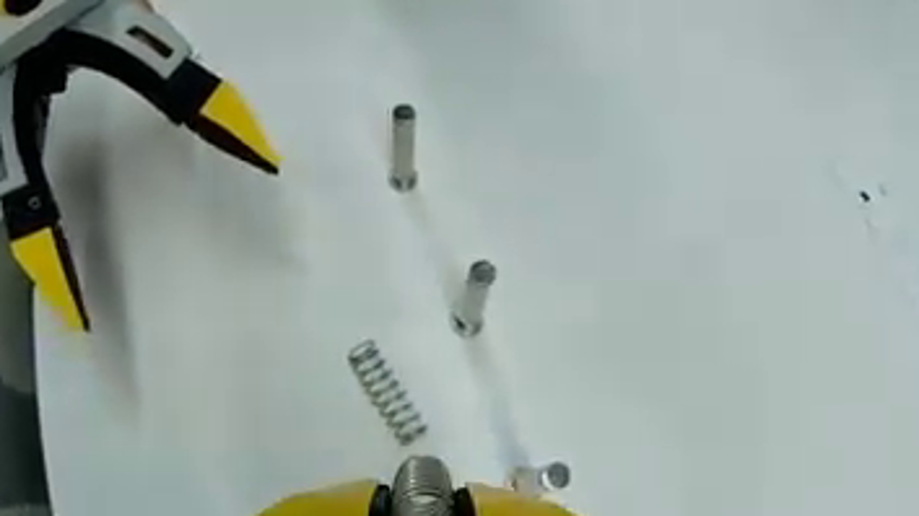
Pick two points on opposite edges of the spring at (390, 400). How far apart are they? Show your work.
Physical size ≈ 5.3 cm
Endpoints: (357, 345), (415, 440)
Size in the image = √((415 − 357)² + (440 − 345)²) = 111 px
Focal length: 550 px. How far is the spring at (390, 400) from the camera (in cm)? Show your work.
Depth = focal length × physical size ÷ size in the image = 550 × 5.3 ÷ 111 = 26.3 cm
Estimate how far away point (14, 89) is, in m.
0.193
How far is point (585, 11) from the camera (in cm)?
40.6
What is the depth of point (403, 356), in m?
0.267
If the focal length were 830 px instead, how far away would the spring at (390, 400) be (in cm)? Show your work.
Depth = focal length × physical size ÷ size in the image = 830 × 5.3 ÷ 111 = 39.6 cm
